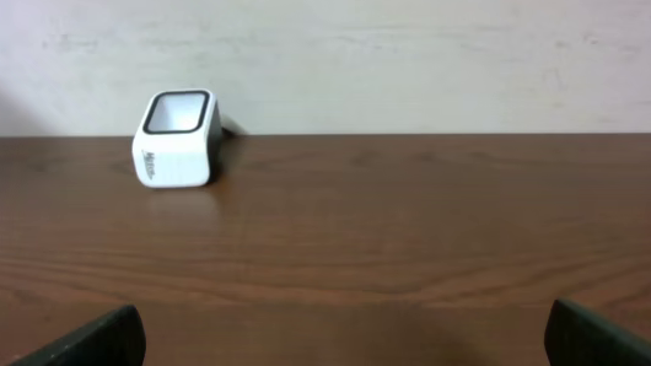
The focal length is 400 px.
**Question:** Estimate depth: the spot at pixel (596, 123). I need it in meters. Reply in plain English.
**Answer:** The spot at pixel (596, 123) sits 0.568 m from the camera.

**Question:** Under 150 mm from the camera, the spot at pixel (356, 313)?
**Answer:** no

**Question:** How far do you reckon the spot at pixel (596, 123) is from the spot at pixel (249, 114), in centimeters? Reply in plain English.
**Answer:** Measured in 3D, the distance from the spot at pixel (596, 123) to the spot at pixel (249, 114) is 51.0 cm.

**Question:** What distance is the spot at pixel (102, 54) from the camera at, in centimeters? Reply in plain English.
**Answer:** From where the picture was taken, the spot at pixel (102, 54) is about 57.6 cm away.

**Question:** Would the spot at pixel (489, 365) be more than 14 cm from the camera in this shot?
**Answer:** yes

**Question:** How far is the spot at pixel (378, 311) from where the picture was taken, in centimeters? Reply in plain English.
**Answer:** The spot at pixel (378, 311) lies at roughly 30.9 cm from the camera.

